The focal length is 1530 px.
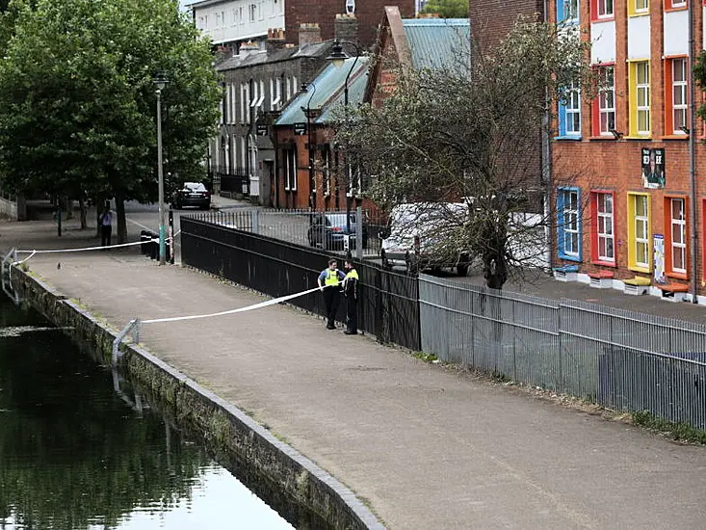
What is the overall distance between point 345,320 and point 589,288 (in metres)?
9.54

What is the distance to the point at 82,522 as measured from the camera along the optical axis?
640 inches

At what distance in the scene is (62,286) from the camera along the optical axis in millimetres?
37059

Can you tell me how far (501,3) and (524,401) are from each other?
23.9m

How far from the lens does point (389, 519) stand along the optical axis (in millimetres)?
13115

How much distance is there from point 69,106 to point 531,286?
20211mm

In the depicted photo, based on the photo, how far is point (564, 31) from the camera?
1282 inches

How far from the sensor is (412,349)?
80.2 feet

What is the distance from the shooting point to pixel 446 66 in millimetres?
26182

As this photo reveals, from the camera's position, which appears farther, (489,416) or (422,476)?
(489,416)

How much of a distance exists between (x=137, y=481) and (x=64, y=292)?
17890 millimetres

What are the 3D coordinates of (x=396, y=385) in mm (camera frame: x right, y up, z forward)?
(593, -1654, 20886)

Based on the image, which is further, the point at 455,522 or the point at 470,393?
the point at 470,393

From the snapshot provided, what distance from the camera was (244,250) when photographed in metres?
36.6

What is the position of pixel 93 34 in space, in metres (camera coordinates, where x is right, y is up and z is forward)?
(-8.44, 7.52, 49.60)

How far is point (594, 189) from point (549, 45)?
1087cm

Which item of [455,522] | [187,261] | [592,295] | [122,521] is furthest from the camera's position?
[187,261]

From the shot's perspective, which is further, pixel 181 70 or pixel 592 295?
pixel 181 70

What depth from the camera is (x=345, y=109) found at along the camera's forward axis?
27048 mm

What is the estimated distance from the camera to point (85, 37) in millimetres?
48446

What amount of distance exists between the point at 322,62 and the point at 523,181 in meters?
45.4

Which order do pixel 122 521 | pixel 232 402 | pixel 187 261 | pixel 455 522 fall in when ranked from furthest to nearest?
1. pixel 187 261
2. pixel 232 402
3. pixel 122 521
4. pixel 455 522

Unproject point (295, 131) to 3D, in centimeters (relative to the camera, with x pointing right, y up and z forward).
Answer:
(-252, 583, 6660)
